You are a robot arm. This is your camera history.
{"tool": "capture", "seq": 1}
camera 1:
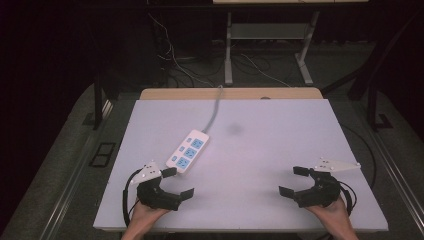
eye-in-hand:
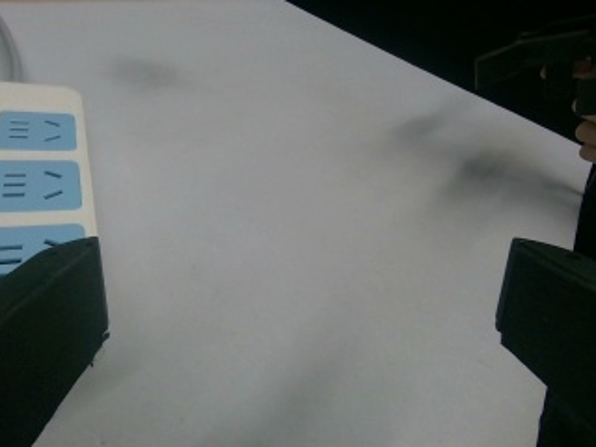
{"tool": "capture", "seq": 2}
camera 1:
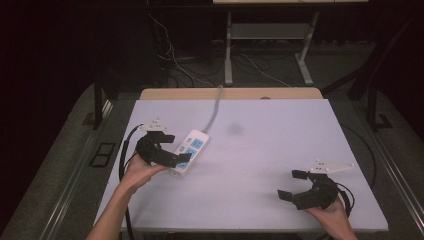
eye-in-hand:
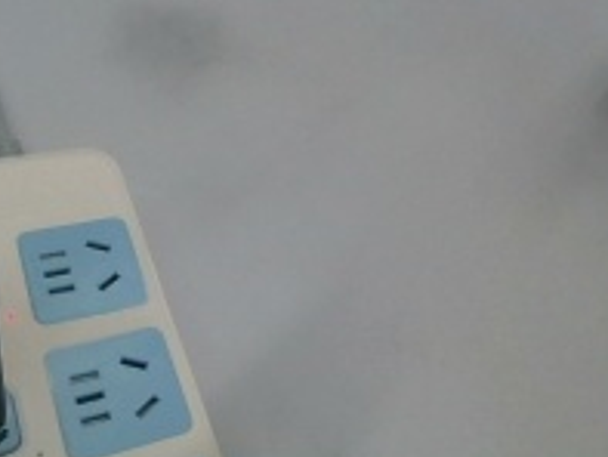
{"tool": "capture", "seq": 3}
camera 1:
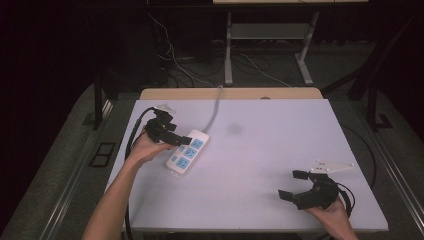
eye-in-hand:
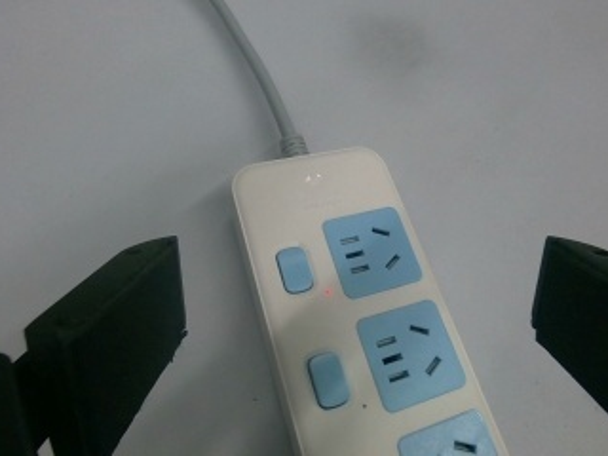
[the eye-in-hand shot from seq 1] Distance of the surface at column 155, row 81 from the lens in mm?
316 millimetres
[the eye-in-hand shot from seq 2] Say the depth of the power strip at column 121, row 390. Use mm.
181 millimetres
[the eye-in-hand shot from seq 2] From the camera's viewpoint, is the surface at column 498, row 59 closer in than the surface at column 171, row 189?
No
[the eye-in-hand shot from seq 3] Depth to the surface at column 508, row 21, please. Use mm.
284 millimetres
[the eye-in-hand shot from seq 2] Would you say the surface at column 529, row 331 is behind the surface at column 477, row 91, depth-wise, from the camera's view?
No
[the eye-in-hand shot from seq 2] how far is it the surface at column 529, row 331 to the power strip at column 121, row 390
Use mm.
166 millimetres
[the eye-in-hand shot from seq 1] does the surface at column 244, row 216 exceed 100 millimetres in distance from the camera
Yes
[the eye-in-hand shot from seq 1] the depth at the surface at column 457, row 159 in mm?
384 millimetres
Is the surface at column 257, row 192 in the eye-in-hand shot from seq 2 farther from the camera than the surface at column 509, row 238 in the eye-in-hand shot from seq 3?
Yes
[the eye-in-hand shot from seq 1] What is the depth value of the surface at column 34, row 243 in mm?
138 millimetres
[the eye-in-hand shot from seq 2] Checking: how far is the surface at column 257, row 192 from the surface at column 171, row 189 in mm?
36 millimetres
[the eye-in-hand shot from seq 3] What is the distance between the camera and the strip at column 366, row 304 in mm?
156 millimetres
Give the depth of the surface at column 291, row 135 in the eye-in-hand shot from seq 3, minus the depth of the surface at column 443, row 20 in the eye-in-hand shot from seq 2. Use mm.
-200 millimetres
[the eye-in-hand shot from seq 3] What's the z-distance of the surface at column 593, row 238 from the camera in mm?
219 millimetres
